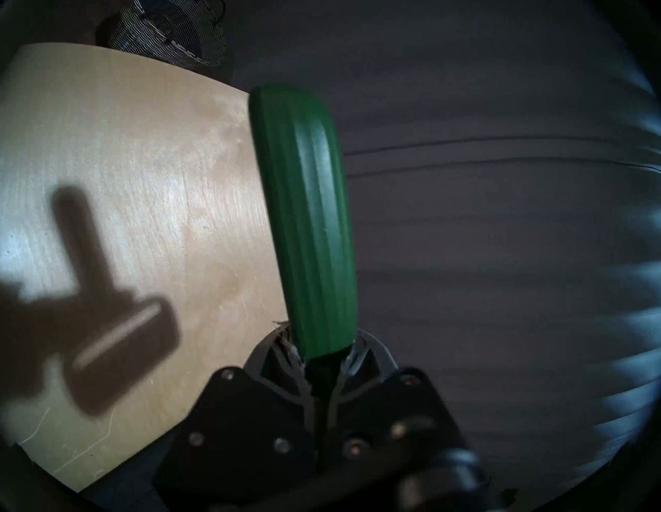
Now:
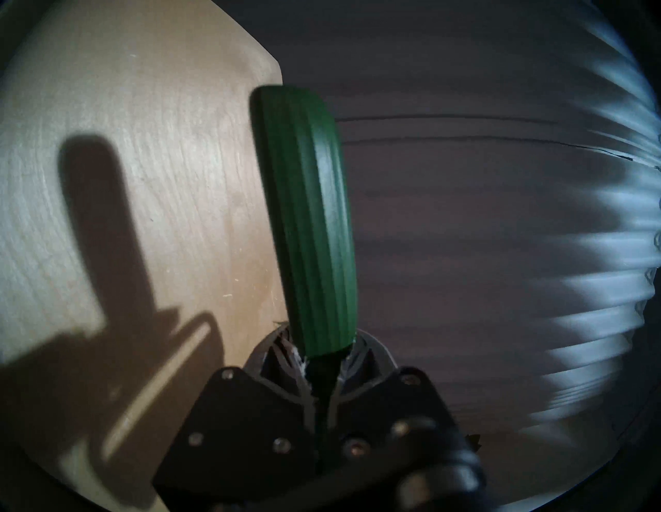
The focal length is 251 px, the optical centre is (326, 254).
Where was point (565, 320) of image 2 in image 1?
[621, 362]
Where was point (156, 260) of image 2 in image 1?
[110, 245]
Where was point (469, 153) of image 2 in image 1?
[509, 176]
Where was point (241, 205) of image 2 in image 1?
[205, 217]
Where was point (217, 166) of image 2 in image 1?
[179, 187]
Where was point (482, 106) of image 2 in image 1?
[519, 125]
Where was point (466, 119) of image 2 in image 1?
[503, 140]
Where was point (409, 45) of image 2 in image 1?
[437, 71]
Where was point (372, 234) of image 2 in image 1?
[408, 261]
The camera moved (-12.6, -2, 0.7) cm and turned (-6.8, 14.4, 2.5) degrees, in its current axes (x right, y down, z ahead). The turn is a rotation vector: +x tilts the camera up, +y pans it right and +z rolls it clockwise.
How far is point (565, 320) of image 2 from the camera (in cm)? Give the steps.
Same point in image 1: (621, 362)
Lens distortion: too large to triangulate
Depth by eye ≈ 113.6 cm
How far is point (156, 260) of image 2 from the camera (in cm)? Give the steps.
Same point in image 1: (110, 245)
Lens distortion: too large to triangulate
Depth by eye ≈ 12.1 cm
